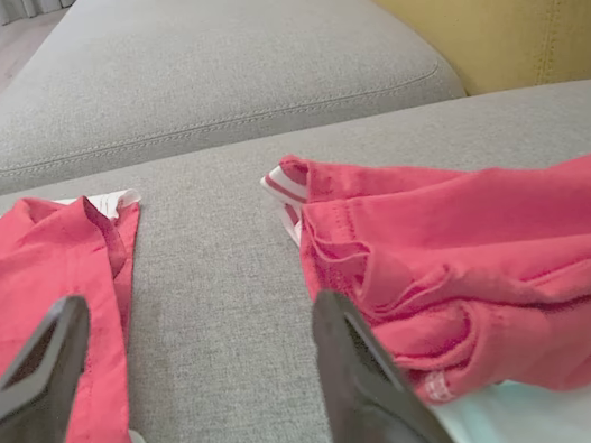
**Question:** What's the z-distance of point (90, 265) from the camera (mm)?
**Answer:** ~209 mm

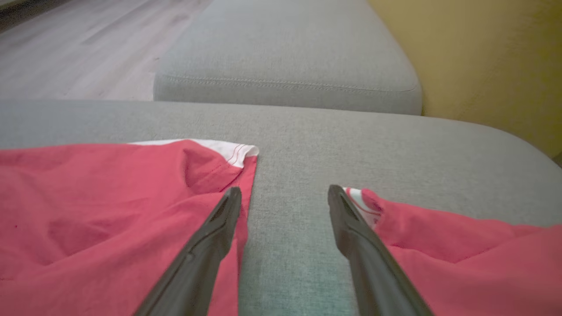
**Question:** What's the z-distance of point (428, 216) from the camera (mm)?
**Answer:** ~142 mm

